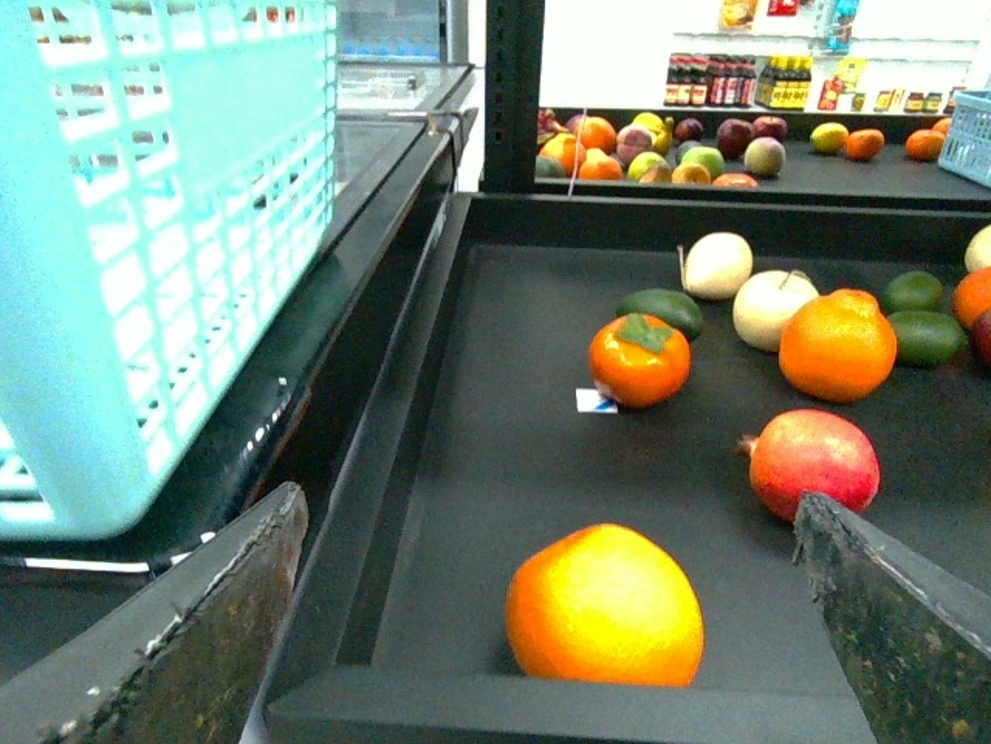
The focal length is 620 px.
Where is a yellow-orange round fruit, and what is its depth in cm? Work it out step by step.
Position in the image: (604, 606)
Edge pixels: (507, 597), (700, 608)
Apparent span = sqrt((700 - 507)**2 + (608 - 597)**2) = 193 px
Real span ~ 9.6 cm
Depth = focal length * real span / apparent span = 620 * 9.6 / 193 = 30.8 cm
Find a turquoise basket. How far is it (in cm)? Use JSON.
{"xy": [141, 233], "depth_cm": 18.3}
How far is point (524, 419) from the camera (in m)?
0.57
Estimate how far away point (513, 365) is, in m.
0.65
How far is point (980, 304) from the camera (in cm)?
66.6
